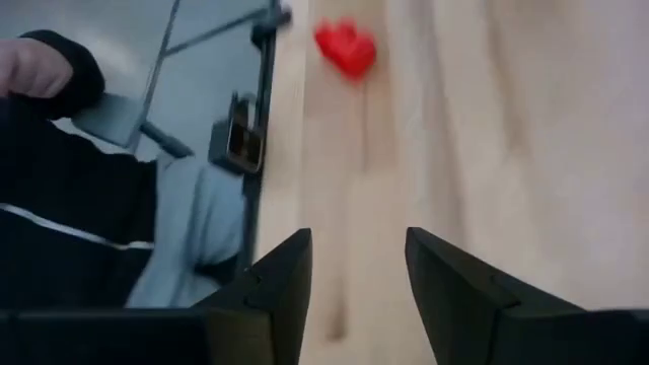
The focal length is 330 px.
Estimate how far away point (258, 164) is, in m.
0.33
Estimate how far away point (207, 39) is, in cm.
204.9
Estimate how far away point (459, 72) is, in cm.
28.0
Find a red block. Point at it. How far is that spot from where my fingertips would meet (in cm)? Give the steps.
Where the fingertips would meet: at (357, 240), depth ≈ 10.9 cm
Red block: at (346, 47), depth ≈ 30.8 cm
Forward = object depth - fingertip depth = 30.8 - 10.9 = 19.9 cm
Right of the fingertips ≈ 0.9 cm
Down from the fingertips ≈ -14.8 cm
Straight-line distance = sqrt(forward^2 + right^2 + down^2) = sqrt(19.9^2 + 0.9^2 + (-14.8)^2) = 24.8 cm
